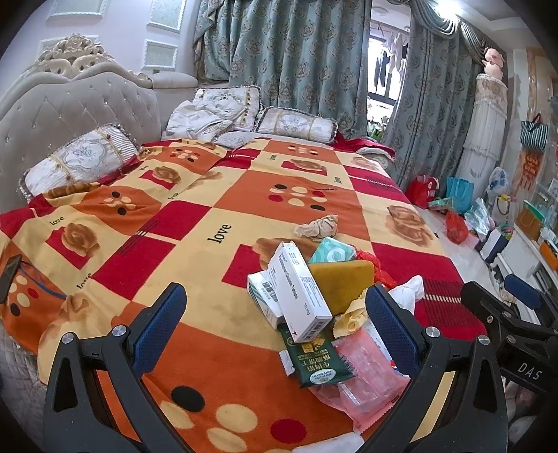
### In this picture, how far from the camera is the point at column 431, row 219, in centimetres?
173.0 centimetres

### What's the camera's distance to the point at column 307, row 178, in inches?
25.7 inches

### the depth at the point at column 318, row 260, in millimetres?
288 millimetres

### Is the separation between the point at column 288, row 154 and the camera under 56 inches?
yes

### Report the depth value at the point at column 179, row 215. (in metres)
0.408 metres

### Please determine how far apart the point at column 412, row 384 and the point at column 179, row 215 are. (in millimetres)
443 millimetres

